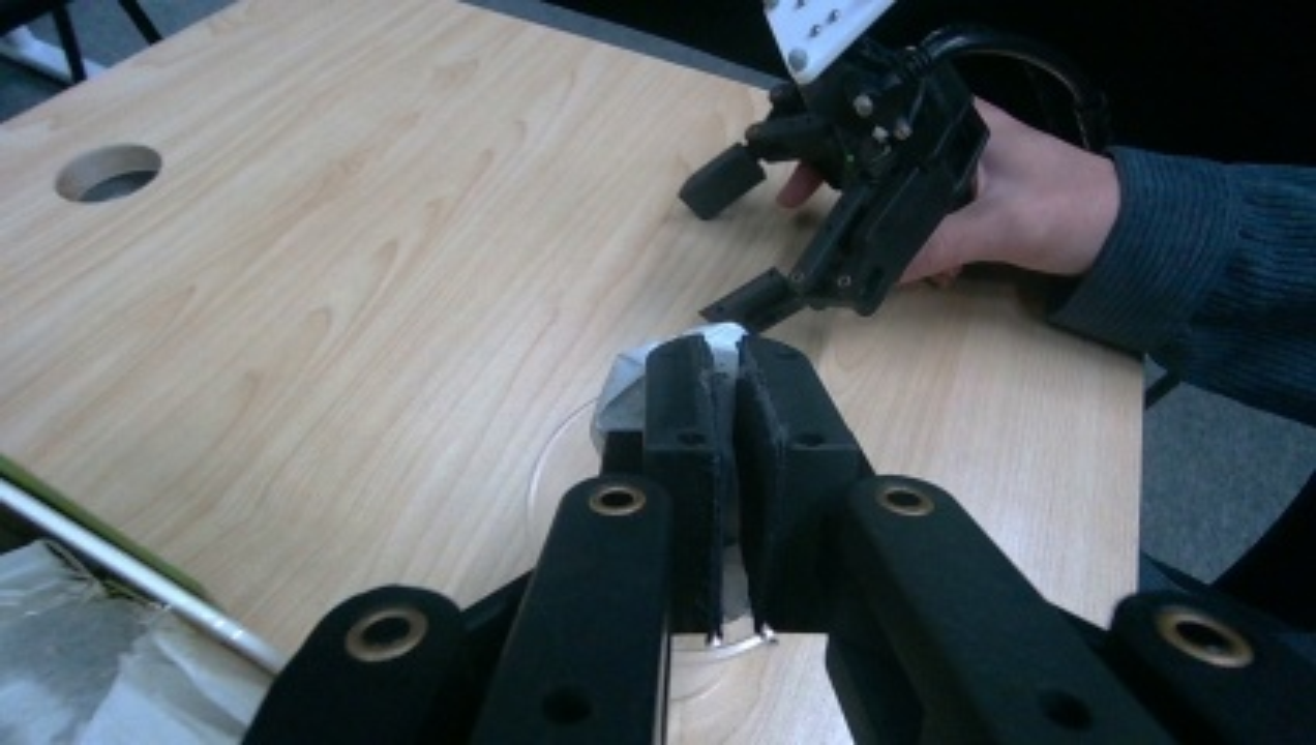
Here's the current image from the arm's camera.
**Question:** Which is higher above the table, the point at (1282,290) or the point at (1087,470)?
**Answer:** The point at (1282,290).

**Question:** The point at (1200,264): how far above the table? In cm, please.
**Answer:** 5.6 cm.

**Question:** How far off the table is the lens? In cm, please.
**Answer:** 23.5 cm.

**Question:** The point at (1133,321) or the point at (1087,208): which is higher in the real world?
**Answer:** The point at (1087,208).

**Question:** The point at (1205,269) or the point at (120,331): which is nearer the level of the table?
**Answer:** The point at (120,331).

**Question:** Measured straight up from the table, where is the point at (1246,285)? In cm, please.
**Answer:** 5.3 cm.

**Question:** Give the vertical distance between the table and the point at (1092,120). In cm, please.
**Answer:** 7.6 cm.

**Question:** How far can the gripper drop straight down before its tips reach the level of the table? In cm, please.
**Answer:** 14.1 cm.

